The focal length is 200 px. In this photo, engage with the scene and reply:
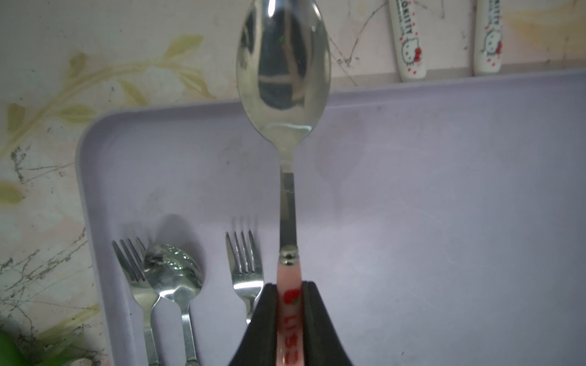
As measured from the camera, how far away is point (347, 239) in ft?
0.506

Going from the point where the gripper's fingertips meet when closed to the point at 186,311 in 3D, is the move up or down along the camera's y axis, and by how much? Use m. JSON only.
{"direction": "down", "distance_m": 0.045}

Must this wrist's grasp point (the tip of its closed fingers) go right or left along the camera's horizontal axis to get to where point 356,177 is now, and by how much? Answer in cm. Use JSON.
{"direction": "right", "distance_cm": 4.8}

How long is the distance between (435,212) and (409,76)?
0.093 metres

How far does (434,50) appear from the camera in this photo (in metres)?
0.143

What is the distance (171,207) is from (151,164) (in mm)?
33

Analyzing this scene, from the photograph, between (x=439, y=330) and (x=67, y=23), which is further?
(x=439, y=330)

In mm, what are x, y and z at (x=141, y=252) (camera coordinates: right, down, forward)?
(-111, 51, 153)

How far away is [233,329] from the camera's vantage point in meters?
0.161

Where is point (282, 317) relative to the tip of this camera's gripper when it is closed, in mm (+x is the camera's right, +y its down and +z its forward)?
(-3, 1, -14)

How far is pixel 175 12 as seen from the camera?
13.9 centimetres

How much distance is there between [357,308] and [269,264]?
77mm

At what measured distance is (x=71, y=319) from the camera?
0.162 metres

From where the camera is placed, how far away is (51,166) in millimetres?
149

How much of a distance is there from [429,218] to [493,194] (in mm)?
49

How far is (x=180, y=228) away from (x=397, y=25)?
201 mm

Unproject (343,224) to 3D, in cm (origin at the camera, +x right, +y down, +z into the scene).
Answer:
(4.0, 3.2, 15.3)

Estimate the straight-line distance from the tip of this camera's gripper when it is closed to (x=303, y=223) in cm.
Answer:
6.2

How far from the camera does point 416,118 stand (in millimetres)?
146

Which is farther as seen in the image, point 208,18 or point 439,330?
point 439,330

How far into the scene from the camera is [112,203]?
0.488 ft

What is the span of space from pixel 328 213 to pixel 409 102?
93mm

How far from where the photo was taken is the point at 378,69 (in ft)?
0.471

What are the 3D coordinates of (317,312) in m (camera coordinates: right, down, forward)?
(0.010, 0.045, 0.074)
